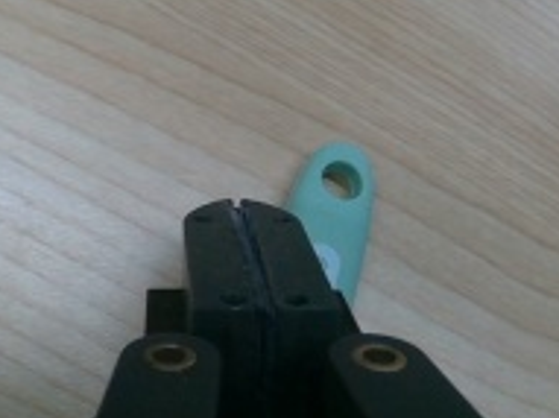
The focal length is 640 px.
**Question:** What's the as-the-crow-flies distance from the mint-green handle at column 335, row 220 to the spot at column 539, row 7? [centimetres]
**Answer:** roughly 7.7 cm

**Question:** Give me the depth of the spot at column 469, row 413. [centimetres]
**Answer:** roughly 6.4 cm

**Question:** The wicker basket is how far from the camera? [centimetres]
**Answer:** The camera can't see the wicker basket from here.

